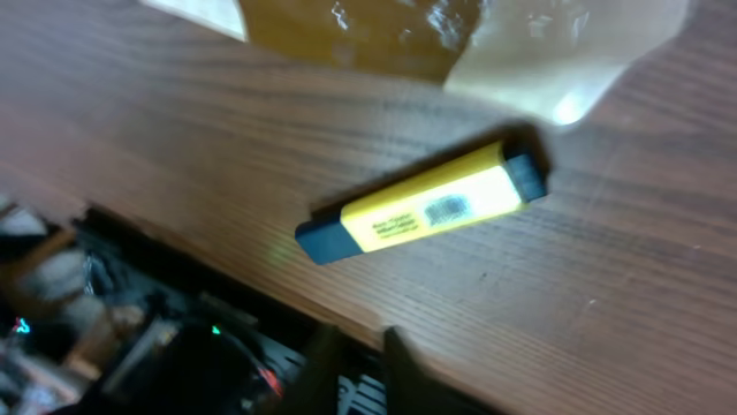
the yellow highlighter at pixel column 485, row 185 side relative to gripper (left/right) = right
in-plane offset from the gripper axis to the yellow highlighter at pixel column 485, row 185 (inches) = 1.7 to the right, 0.9 up
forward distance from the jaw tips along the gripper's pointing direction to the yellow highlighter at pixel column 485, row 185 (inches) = 2.1
